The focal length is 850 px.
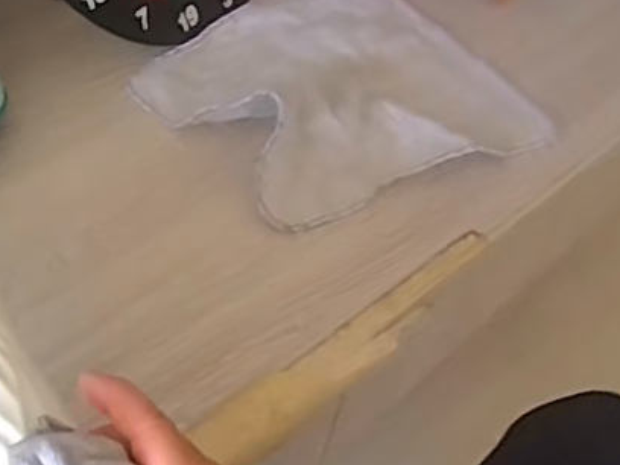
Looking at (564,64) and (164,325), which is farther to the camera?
(564,64)

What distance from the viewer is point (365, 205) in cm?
62.4

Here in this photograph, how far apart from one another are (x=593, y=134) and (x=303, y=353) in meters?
0.304

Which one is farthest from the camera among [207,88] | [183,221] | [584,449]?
[207,88]

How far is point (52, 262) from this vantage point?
0.553 metres

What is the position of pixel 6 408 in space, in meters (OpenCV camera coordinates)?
(-0.125, 0.073, 0.343)

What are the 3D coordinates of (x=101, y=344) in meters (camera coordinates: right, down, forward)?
(-0.129, 0.069, 0.518)

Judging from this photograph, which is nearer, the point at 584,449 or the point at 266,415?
the point at 584,449

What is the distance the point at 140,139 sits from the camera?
2.098 ft

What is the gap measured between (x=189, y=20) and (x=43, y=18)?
136mm

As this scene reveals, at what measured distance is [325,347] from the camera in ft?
1.785

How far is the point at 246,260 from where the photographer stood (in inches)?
22.71

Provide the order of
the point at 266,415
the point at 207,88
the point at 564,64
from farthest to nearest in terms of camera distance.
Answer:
the point at 564,64 → the point at 207,88 → the point at 266,415

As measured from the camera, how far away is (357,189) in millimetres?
627

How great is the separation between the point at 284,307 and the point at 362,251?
0.258 ft

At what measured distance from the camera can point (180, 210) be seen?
59.7 cm

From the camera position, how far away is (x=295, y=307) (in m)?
0.567

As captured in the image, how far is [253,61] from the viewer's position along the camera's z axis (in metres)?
0.712

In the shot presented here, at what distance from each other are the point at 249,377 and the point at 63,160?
0.227 metres

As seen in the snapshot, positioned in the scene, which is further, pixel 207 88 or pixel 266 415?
pixel 207 88

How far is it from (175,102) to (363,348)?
10.03 inches

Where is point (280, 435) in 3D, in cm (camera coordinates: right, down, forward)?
(-1.9, 11.6, 49.9)

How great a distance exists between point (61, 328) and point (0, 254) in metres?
0.074
